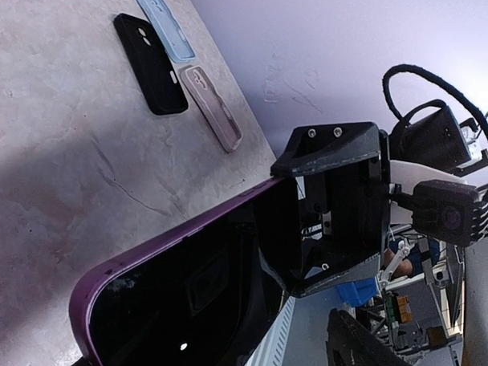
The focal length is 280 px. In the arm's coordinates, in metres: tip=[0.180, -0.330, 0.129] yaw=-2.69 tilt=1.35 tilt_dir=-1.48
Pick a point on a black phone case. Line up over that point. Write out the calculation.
Black phone case: at (153, 71)
Spot straight below the gripper: (75, 337)
Offset right in the picture: about -0.010 m (measured in the arm's xy plane; from this camera angle, the point appears right of the landing spot)
Offset up in the picture: about 0.307 m
Picture right, in the arm's axes = (cos(yaw), sin(yaw)) = (cos(-2.69), sin(-2.69)) = (-0.900, -0.436)
Picture up, in the arm's axes = (-sin(yaw), cos(yaw)) = (0.436, -0.900)
Move = offset right * picture right + offset up * picture up = -0.010 * (-0.900, -0.436) + 0.307 * (0.436, -0.900) = (0.143, -0.272) m
Target = tip + move = (0.180, -0.330) + (0.143, -0.272) = (0.323, -0.602) m
Distance to move = sqrt(0.143^2 + (-0.272)^2) = 0.307 m
Lined up before the move (within 0.02 m)? 0.307 >= 0.02, so no
